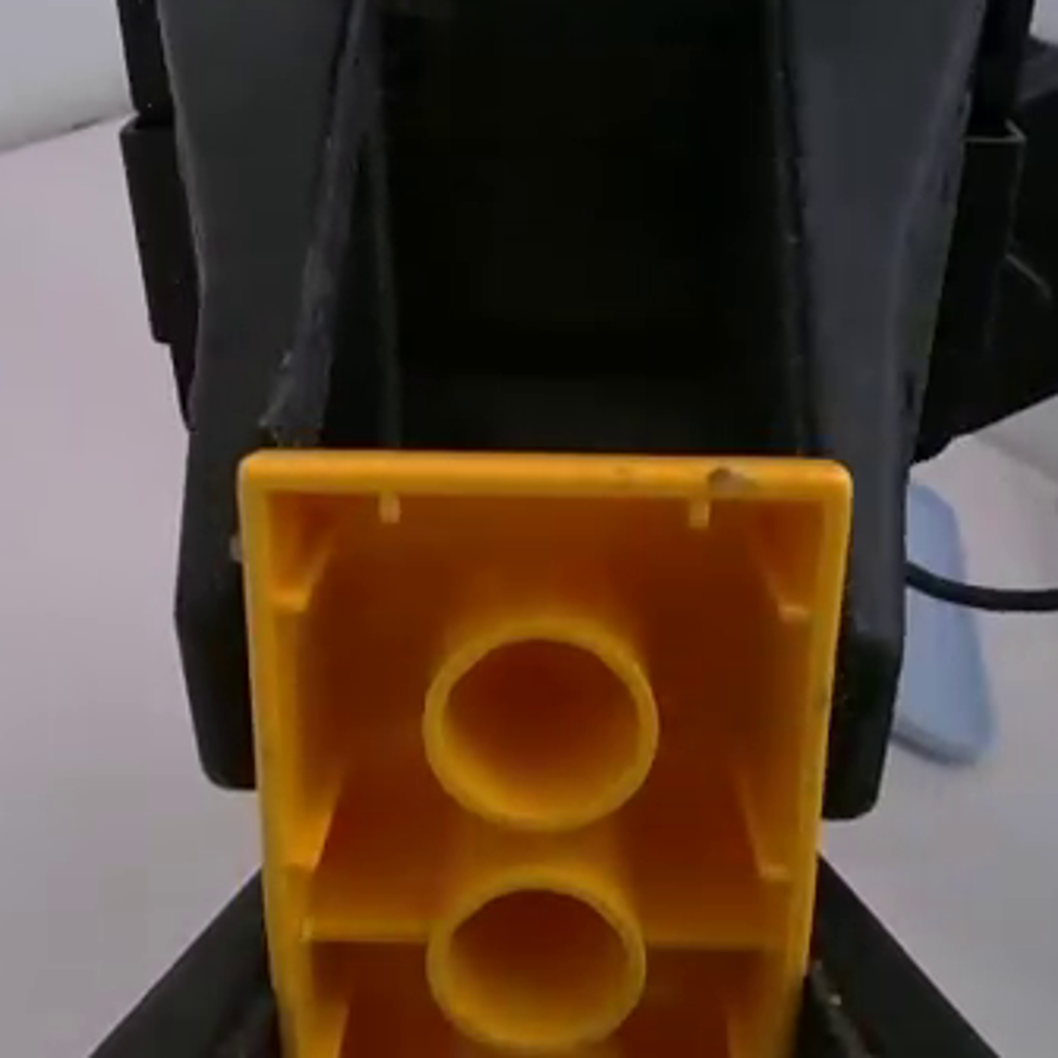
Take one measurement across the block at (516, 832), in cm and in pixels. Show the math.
Real size ≈ 3.3 cm
Edge pixels: (262, 832), (817, 832)
Size in the image = 817 − 262 = 555 px
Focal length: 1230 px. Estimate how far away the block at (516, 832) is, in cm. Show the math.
Distance = focal length × real size ÷ size in the image = 1230 × 3.3 ÷ 555 = 7.3 cm
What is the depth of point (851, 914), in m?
0.079
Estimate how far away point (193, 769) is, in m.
0.360
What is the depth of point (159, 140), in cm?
13.8
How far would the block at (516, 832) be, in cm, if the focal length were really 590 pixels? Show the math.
Distance = focal length × real size ÷ size in the image = 590 × 3.3 ÷ 555 = 3.5 cm
